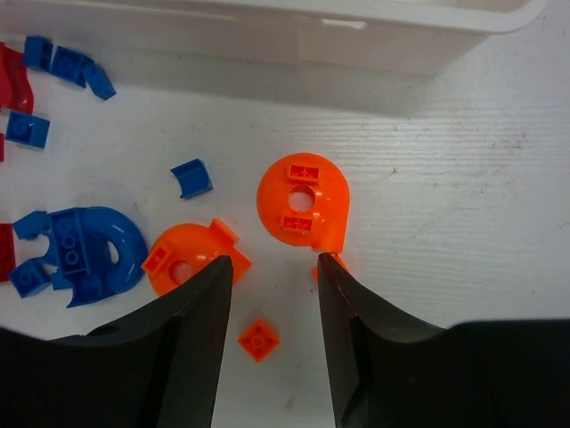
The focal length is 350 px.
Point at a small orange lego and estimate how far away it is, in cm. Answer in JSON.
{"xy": [260, 339], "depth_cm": 18.1}
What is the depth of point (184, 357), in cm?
7.6
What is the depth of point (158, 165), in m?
0.187
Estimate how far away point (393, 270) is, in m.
0.178
